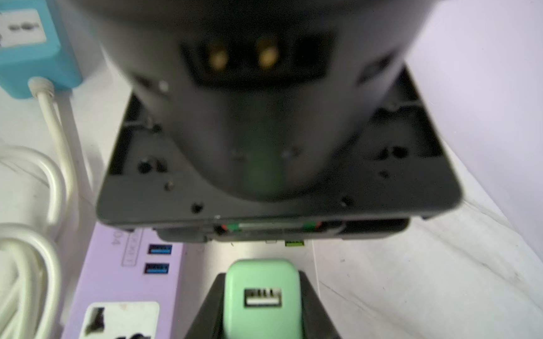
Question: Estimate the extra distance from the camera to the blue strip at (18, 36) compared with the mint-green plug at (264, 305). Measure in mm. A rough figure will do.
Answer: The blue strip at (18, 36) is farther by 68 millimetres.

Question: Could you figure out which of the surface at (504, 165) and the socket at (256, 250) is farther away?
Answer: The more distant is the surface at (504, 165).

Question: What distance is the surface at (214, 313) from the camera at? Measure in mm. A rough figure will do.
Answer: Its depth is about 74 millimetres.

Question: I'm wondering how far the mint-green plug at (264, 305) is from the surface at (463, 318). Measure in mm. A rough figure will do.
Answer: My estimate is 230 millimetres.

